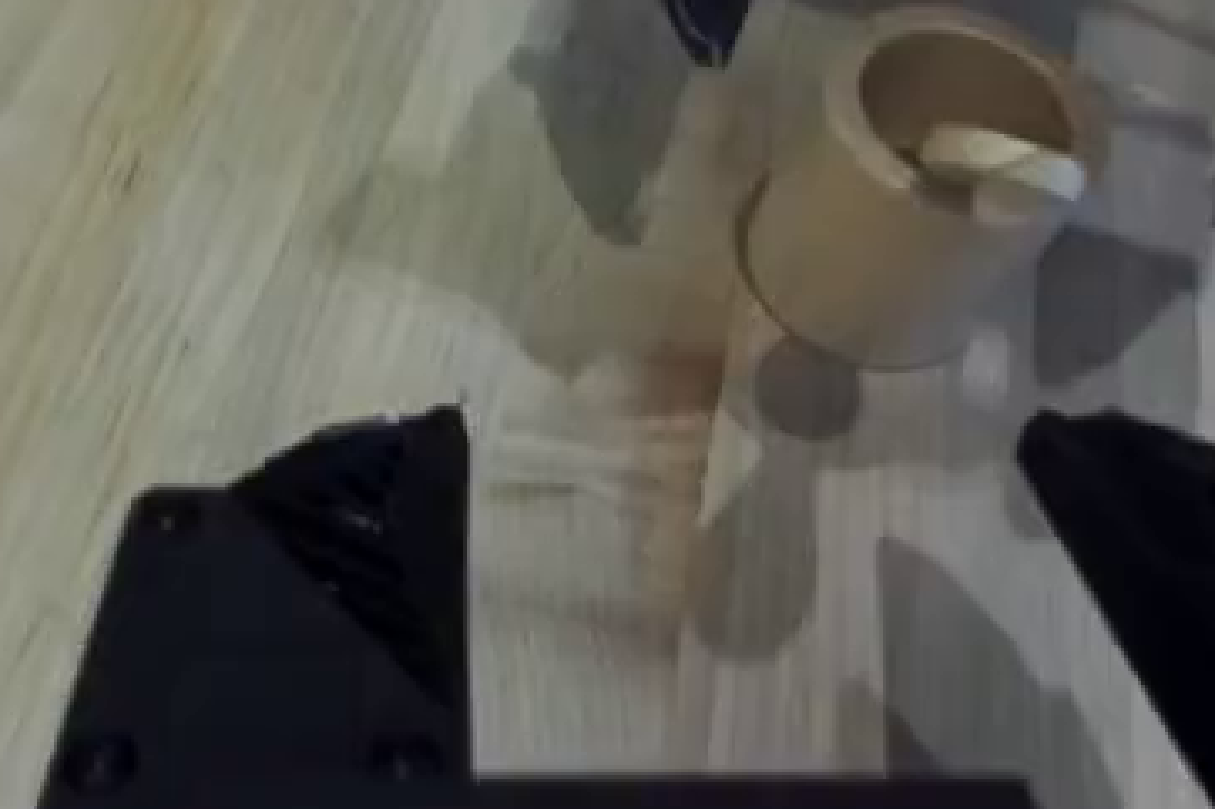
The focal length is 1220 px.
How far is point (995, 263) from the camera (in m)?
0.248
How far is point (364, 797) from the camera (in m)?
0.100
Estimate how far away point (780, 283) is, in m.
0.281
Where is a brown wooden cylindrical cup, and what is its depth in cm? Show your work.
Location: (877, 253)
Opposite edges: (793, 333), (1024, 46)
Apparent size = sqrt((1024 - 793)**2 + (333 - 46)**2) = 368 px
Actual size ~ 7.8 cm
Distance = focal length * actual size / apparent size = 1220 * 7.8 / 368 = 25.9 cm
